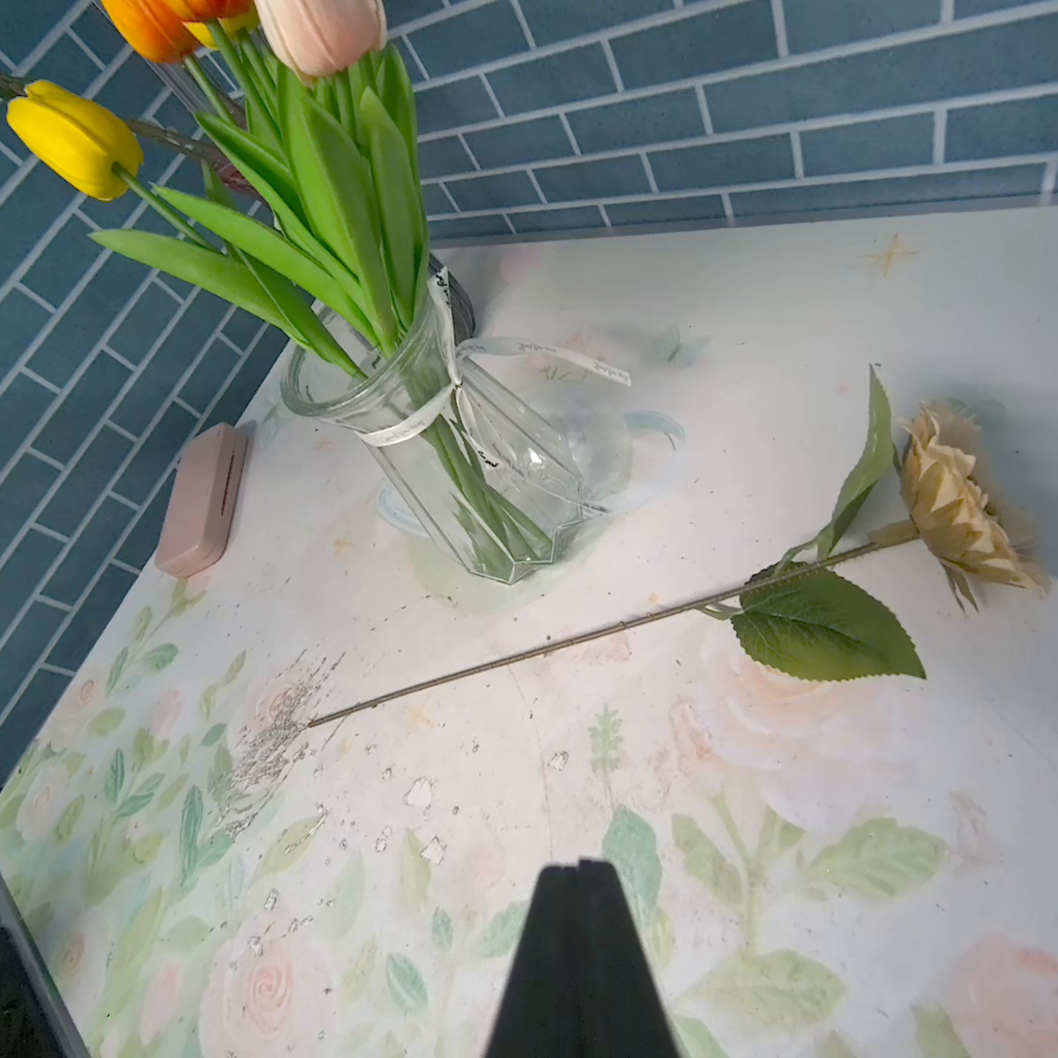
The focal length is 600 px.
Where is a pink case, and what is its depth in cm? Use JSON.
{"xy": [211, 465], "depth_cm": 62.5}
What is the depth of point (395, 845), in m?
0.376
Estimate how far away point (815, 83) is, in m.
0.388
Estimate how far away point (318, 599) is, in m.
0.506
